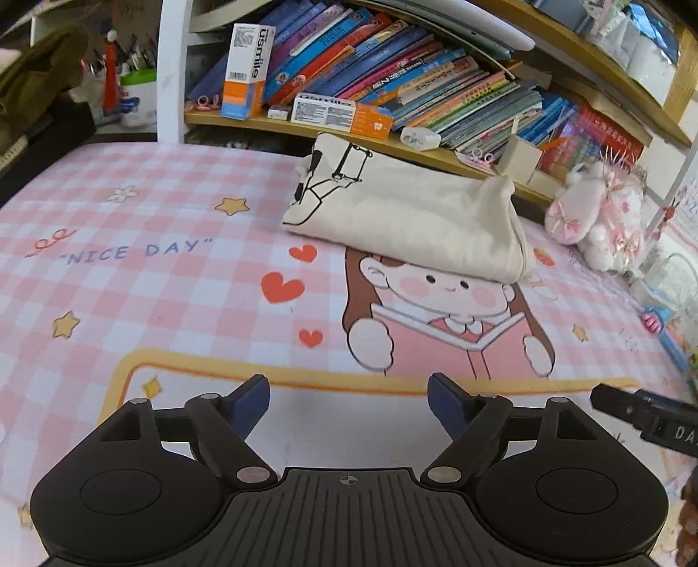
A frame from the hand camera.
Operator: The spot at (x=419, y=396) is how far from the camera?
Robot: 208 millimeters
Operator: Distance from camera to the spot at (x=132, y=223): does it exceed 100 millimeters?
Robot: yes
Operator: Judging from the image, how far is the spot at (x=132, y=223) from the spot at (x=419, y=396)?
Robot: 298 millimeters
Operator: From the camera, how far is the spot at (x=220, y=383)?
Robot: 183 millimeters
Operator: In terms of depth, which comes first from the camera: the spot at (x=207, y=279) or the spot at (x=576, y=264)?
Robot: the spot at (x=207, y=279)
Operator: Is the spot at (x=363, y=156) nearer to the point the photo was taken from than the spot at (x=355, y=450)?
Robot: no
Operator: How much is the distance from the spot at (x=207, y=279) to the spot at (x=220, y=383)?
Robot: 90 millimeters
